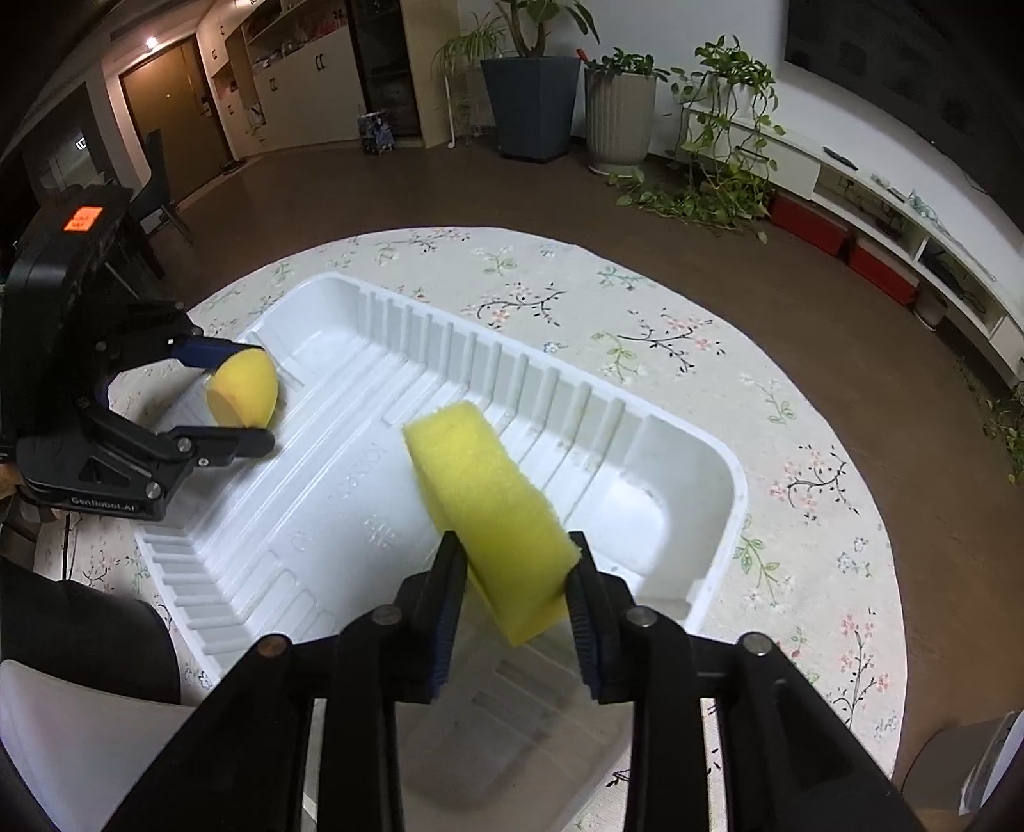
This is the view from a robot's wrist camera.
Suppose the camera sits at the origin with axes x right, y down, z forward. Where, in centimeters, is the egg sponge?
(-13.0, -2.3, 15.6)

